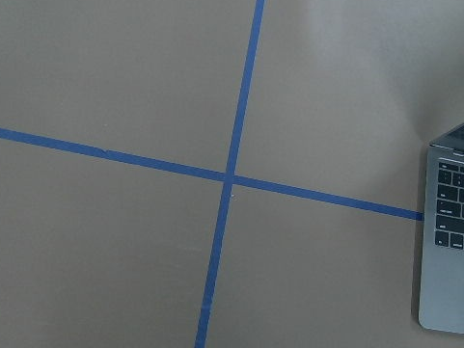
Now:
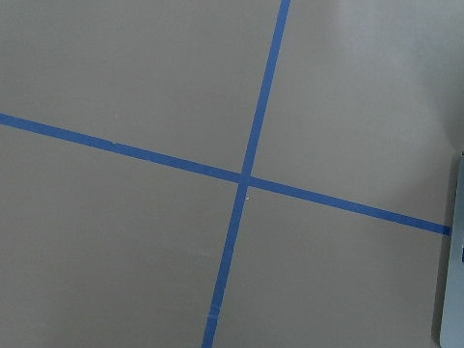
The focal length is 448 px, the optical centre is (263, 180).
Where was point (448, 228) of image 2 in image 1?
[420, 214]
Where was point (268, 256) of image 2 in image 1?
[255, 249]
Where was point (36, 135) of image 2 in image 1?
[30, 146]
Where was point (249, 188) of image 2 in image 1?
[233, 186]
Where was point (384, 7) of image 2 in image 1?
[350, 13]
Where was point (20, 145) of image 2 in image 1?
[16, 156]
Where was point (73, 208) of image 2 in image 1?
[69, 213]
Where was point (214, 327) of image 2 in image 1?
[207, 317]
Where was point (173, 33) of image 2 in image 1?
[155, 46]
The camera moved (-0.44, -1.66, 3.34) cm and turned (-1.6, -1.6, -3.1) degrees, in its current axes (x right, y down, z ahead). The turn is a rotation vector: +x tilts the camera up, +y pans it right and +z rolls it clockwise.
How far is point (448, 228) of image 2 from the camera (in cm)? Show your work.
Same point in image 1: (420, 214)
Lens distortion: small
Without the rotation = (420, 214) rotated by (1.6, 1.6, 3.1) degrees = (432, 211)
Shift in y = 211 - 228 = -17 px
Pixels from centre = 211 - 180 = 31 px
Depth = (focal length * move down - pixels from centre * move ahead) / shift = (448 * (-1.66) - 31 * 3.34) / (-17) = (-743.68 - 103.54) / (-17) = -847.22 / (-17) = 49.8 cm
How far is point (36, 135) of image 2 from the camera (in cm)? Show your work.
Same point in image 1: (30, 146)
Lens distortion: small
Without the rotation = (30, 146) rotated by (1.6, 1.6, 3.1) degrees = (48, 122)
Shift in y = 122 - 135 = -13 px
Pixels from centre = 122 - 180 = -58 px
Depth = (focal length * move down - pixels from centre * move ahead) / shift = (448 * (-1.66) - (-58) * 3.34) / (-13) = (-743.68 - (-193.72)) / (-13) = -549.96 / (-13) = 42.3 cm
